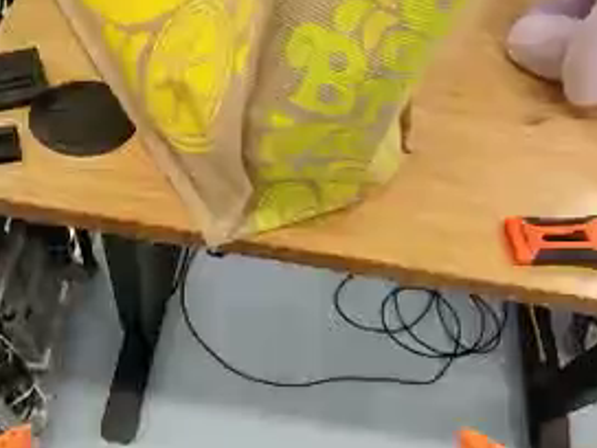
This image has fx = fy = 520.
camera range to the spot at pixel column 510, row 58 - 65.0 centimetres.
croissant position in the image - No croissant in view.
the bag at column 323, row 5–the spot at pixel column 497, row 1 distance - 50.8 centimetres.
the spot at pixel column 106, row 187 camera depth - 43.1 centimetres.
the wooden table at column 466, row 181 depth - 51.4 centimetres.
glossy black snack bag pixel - Not in this picture.
